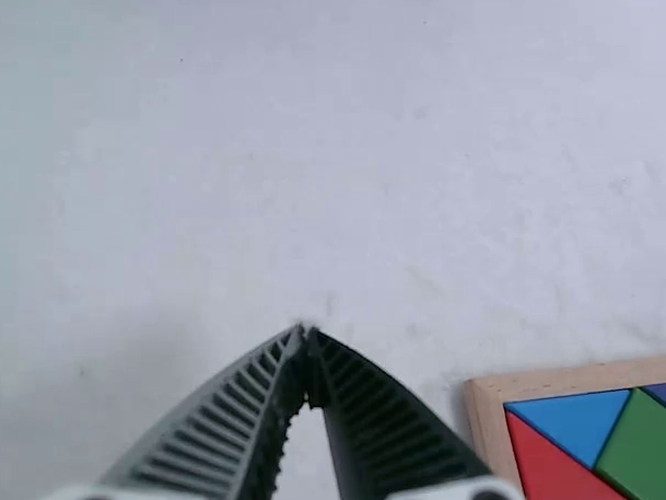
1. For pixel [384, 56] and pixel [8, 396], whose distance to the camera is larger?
pixel [384, 56]
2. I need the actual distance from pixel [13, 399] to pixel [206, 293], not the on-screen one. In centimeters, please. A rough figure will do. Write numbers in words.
seven centimetres
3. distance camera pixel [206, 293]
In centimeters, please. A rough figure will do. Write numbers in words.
nineteen centimetres
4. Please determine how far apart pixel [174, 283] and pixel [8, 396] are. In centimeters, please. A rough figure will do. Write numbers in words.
seven centimetres
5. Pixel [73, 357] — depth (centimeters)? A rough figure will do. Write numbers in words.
eighteen centimetres
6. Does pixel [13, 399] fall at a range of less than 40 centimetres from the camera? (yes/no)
yes
